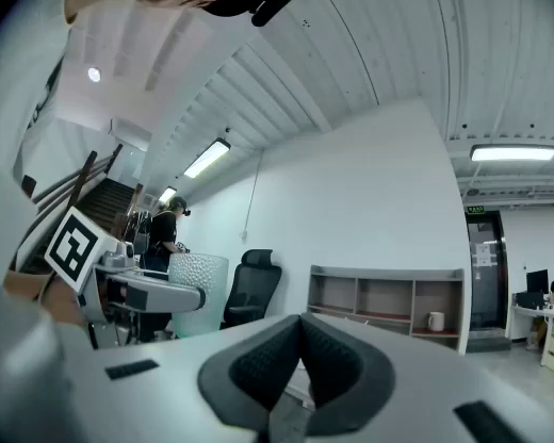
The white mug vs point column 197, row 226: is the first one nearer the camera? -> yes
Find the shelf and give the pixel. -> column 386, row 298
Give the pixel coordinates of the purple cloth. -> purple cloth not visible
